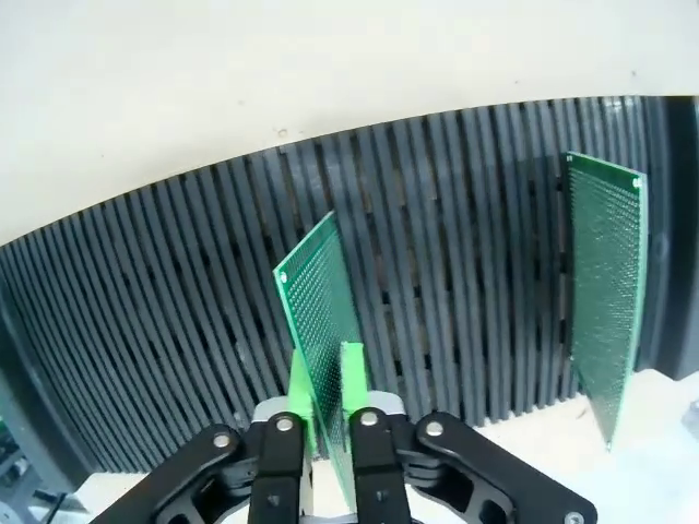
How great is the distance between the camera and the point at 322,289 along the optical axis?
5.63 inches

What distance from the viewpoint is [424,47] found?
16.9 centimetres

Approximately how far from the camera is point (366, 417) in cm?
10.3

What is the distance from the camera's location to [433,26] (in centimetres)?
16.6

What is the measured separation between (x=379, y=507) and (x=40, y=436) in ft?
0.829

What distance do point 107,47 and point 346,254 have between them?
0.173m

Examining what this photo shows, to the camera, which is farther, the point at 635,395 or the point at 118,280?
the point at 635,395

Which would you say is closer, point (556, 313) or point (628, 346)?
point (628, 346)

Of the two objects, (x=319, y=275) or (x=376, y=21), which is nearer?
(x=319, y=275)

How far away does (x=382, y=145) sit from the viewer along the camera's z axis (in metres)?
0.164

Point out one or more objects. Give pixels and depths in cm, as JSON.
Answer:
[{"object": "rack", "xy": [164, 328], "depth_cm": 18.9}]

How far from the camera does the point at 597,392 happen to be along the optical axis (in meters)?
0.157

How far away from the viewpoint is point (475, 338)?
0.639 feet

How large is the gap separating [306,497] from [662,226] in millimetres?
223

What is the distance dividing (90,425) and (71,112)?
0.645ft

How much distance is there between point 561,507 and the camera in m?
0.067

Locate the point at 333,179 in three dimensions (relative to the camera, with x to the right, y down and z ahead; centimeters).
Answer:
(-0.7, -4.0, 16.9)

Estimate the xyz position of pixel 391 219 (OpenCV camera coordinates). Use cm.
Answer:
(1.8, -2.3, 17.5)
